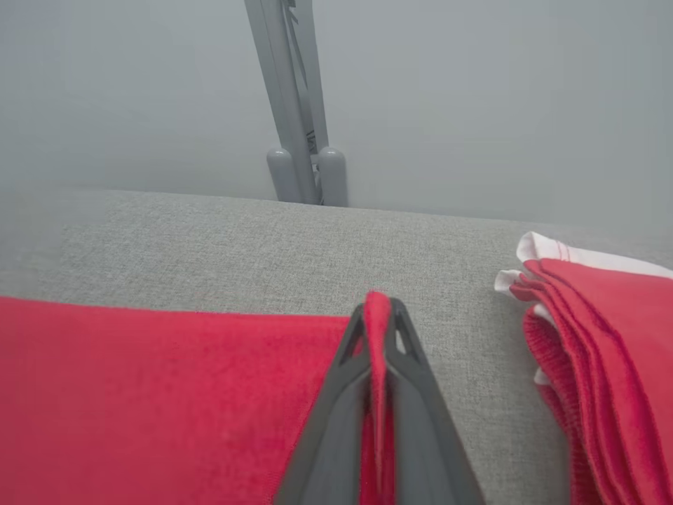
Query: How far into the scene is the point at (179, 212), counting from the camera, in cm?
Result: ~27.1 centimetres.
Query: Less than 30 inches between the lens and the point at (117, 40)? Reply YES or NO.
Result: YES.
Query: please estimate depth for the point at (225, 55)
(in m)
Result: ~0.399 metres.
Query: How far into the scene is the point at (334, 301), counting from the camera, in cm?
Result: ~20.6 centimetres.
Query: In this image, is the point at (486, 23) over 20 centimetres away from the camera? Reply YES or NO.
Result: YES.
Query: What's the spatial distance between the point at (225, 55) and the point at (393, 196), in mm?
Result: ~276 millimetres.
